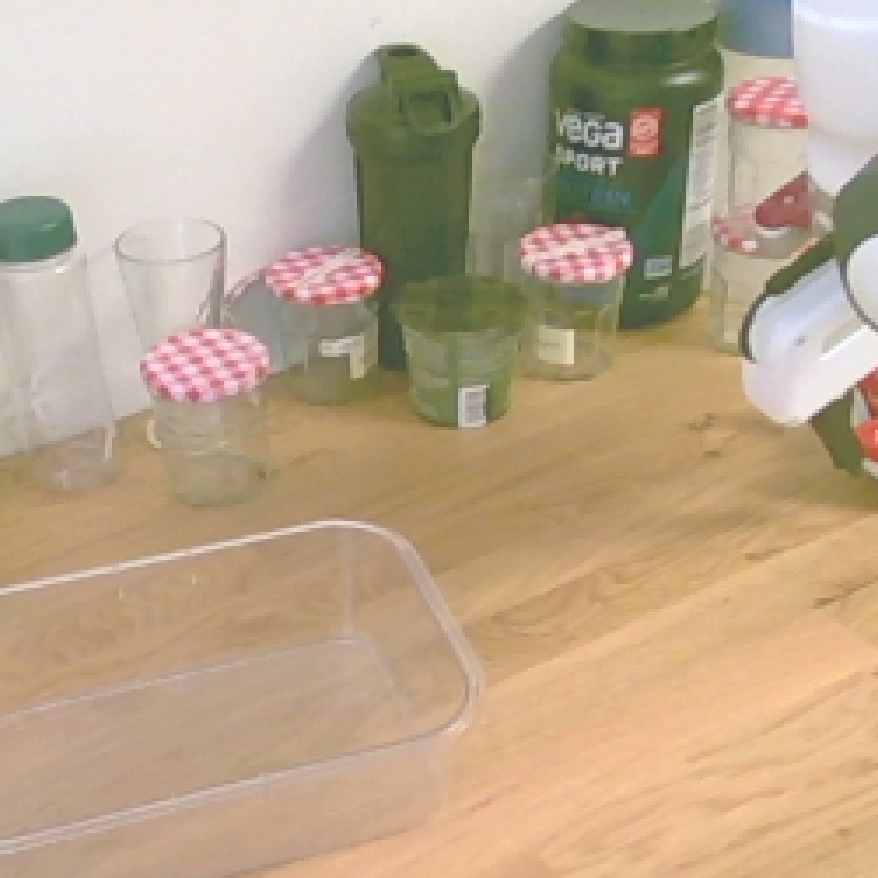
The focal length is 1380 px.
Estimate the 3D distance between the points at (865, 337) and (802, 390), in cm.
4.2
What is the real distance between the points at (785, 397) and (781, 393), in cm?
0.4
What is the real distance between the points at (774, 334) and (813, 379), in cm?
4.3
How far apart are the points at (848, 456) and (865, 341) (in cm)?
9.9
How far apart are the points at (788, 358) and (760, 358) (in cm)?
1.6
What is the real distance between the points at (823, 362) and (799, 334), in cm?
3.4
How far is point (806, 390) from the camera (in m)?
0.724
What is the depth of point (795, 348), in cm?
69.7
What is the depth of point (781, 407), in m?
0.724
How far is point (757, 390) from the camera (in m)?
0.731
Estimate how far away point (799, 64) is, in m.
0.622
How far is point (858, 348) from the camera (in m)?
0.724
